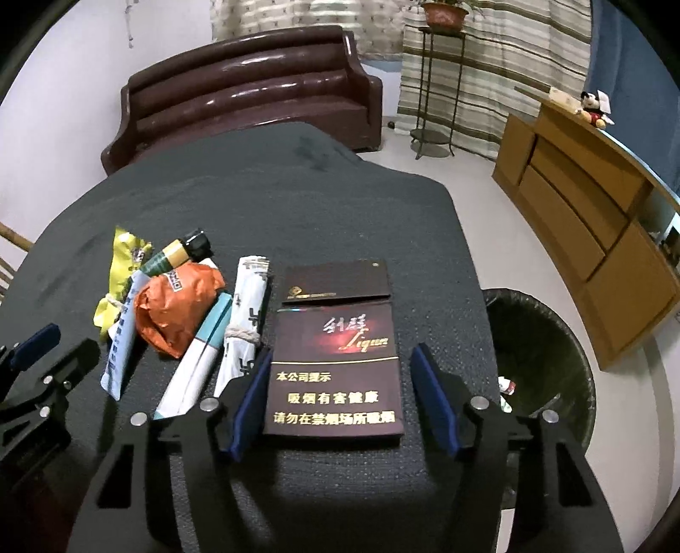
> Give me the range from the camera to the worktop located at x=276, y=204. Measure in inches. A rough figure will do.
8
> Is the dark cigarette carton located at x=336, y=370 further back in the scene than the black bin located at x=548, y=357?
No
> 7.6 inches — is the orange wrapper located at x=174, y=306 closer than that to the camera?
Yes
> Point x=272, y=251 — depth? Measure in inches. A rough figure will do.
7
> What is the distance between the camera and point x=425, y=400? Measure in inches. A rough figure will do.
4
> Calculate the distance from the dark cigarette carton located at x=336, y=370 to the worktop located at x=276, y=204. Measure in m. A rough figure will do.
0.16
